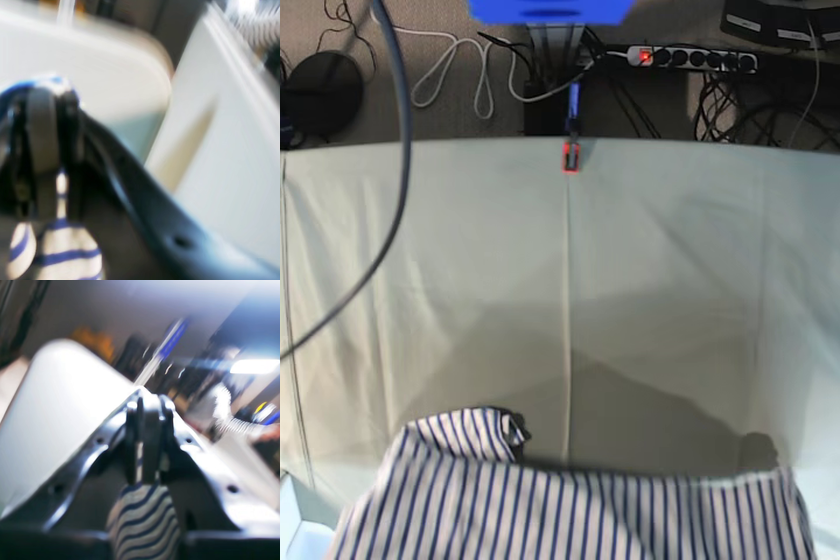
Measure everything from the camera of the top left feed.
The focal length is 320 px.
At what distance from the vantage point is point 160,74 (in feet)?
1.460

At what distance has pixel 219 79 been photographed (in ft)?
1.691

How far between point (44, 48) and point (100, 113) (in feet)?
0.408

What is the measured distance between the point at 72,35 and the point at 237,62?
24.0 cm

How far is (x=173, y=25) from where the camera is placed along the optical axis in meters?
1.253

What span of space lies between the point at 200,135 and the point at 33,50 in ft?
0.928

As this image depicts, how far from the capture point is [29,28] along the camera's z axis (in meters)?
0.418

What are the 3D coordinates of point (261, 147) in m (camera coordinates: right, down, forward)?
(0.123, 0.008, 0.379)

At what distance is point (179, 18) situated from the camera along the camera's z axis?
4.075ft

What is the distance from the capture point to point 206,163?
0.483 meters

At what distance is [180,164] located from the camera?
0.556m

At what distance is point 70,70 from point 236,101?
225 millimetres

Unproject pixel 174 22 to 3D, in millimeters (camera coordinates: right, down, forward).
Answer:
(119, -443, 1247)

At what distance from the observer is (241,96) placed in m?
0.449

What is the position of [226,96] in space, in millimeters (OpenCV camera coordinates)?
(114, -60, 484)

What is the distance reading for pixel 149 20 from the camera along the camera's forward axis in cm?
123.5
